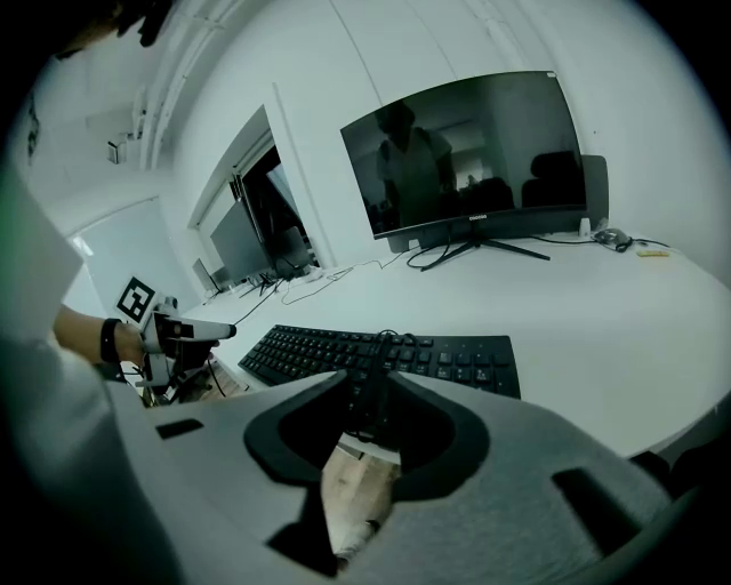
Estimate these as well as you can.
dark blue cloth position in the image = no dark blue cloth visible
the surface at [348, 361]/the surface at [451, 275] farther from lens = the surface at [451, 275]
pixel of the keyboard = [450, 354]
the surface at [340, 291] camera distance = 52cm
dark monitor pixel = [474, 155]
